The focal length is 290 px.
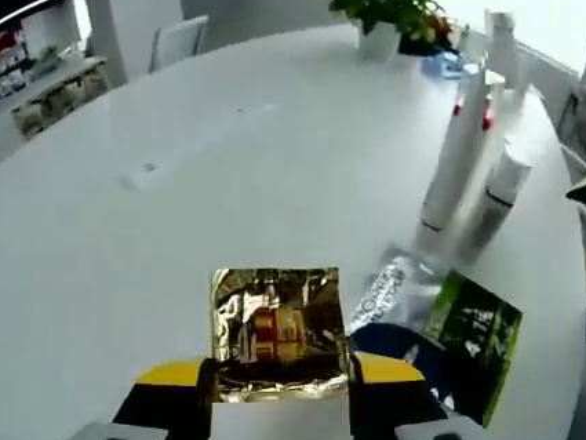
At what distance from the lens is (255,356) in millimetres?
114

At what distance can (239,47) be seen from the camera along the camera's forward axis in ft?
3.19

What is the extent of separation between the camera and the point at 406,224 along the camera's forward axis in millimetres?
296

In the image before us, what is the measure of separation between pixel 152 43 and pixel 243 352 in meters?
2.80

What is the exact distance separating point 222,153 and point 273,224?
0.16 meters

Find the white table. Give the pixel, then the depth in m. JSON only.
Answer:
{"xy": [144, 226], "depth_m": 0.300}

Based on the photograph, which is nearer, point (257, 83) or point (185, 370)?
point (185, 370)

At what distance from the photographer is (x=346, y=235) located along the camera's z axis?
286 mm

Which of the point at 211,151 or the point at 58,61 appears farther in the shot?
the point at 58,61

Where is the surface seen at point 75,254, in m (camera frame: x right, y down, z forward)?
(-0.254, 0.038, 0.270)

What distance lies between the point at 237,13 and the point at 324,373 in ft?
10.28

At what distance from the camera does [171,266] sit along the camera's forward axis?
0.855 ft

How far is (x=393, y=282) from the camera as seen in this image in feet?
0.80

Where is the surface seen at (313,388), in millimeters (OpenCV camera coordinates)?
(9, 66, 102)

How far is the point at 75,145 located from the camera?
0.48m

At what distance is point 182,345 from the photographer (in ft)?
0.67

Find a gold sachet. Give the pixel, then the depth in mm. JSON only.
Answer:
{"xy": [276, 334], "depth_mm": 120}

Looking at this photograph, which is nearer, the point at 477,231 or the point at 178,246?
the point at 477,231

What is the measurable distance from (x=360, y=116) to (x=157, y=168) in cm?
34.1
